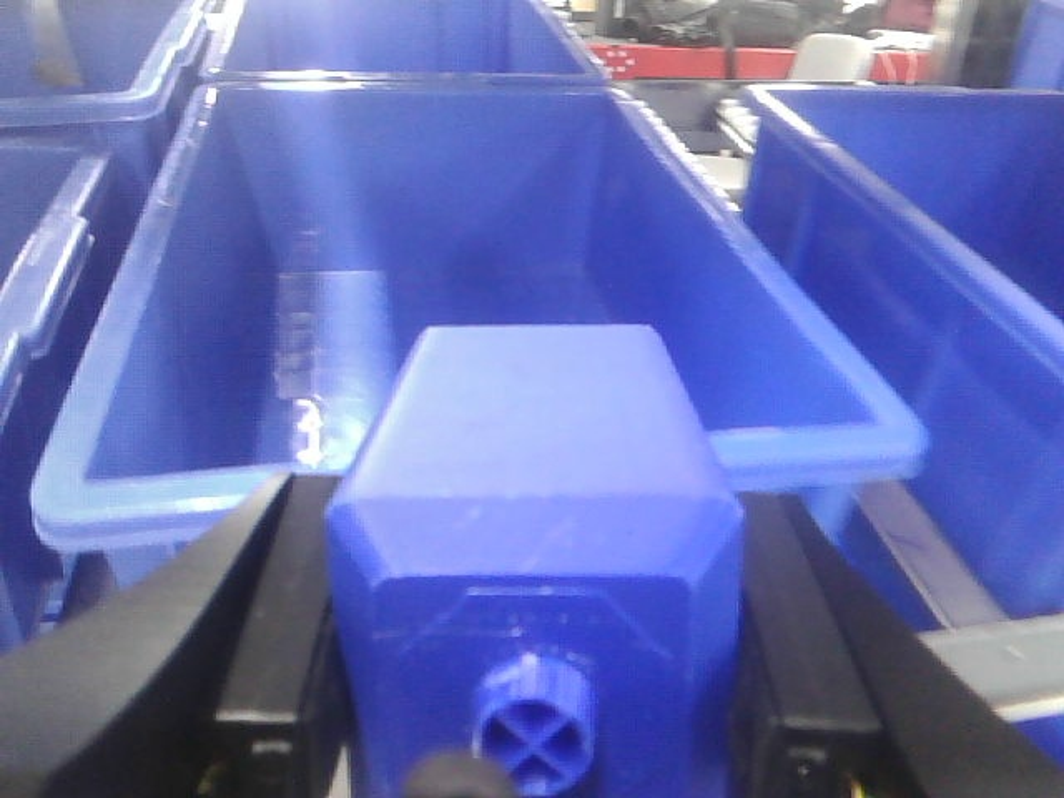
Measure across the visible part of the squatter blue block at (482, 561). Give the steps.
Physical span ≈ 4.2 cm
Opposite edges: (330, 561), (740, 561)
Apparent span = 740 - 330 = 410 px
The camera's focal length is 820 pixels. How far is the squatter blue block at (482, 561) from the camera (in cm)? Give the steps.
Depth = focal length × physical span / apparent span = 820 × 4.2 / 410 = 8.4 cm
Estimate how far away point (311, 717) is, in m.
0.076
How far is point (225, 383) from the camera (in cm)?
55.1
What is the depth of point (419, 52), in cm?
105.2
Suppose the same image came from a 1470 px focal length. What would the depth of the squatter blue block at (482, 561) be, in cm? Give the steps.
Depth = focal length × physical span / apparent span = 1470 × 4.2 / 410 = 15.1 cm
